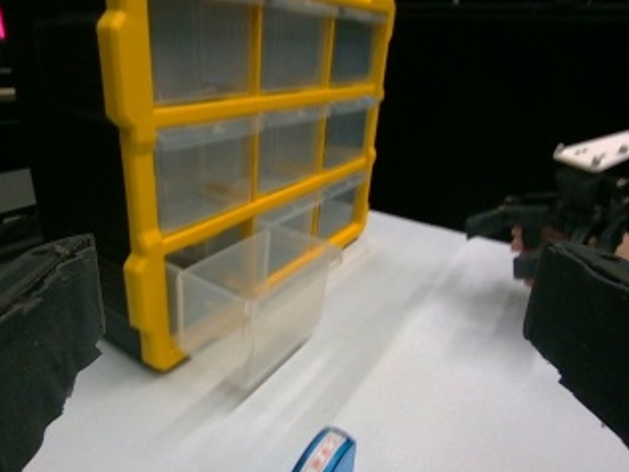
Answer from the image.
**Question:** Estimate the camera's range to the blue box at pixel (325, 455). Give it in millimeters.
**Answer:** 234 millimeters

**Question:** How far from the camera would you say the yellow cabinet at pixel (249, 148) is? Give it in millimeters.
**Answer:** 381 millimeters

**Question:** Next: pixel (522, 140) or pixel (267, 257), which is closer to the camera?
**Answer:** Pixel (267, 257)

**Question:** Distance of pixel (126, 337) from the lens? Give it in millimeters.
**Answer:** 349 millimeters

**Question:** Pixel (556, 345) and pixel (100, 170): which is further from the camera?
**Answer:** Pixel (100, 170)

